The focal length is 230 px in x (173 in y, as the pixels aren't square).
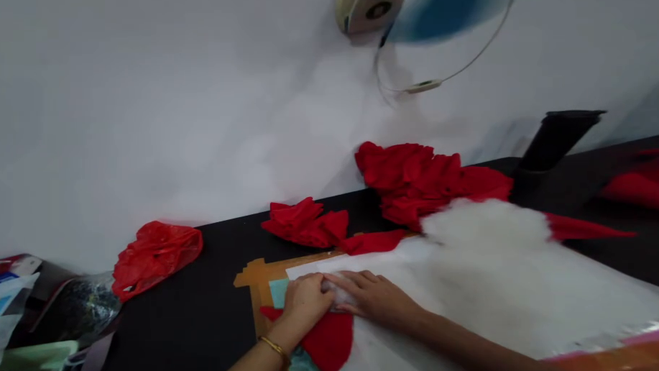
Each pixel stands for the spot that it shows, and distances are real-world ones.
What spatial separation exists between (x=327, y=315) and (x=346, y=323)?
3.0 cm

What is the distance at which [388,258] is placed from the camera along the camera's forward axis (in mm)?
488

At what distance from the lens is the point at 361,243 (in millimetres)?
509

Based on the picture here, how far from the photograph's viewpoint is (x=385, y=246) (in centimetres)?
52.4

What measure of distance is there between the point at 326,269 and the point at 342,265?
36 mm

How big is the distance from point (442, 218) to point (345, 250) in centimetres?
20.4

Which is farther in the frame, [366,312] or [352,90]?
[352,90]

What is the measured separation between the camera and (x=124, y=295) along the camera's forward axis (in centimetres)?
37.5

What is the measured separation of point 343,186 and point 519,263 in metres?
0.423

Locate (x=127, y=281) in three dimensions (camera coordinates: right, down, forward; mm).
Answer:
(-472, 298, 408)

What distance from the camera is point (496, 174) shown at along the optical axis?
0.680 meters

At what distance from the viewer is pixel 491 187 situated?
628mm

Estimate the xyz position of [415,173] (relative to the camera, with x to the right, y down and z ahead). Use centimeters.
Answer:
(19.5, -3.3, 61.2)

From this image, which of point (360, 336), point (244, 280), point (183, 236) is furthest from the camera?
point (183, 236)

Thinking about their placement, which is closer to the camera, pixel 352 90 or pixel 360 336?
pixel 360 336

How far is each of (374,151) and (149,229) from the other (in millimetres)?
651

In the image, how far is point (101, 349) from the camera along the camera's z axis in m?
0.271

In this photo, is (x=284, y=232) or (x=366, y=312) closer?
(x=366, y=312)

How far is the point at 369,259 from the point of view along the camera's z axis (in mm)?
486

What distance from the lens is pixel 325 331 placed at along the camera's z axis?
12.63 inches

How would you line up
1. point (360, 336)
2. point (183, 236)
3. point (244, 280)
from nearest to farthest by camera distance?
point (360, 336) → point (244, 280) → point (183, 236)

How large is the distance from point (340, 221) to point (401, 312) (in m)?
0.278

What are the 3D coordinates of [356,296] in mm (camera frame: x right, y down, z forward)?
(44, 237, 359)
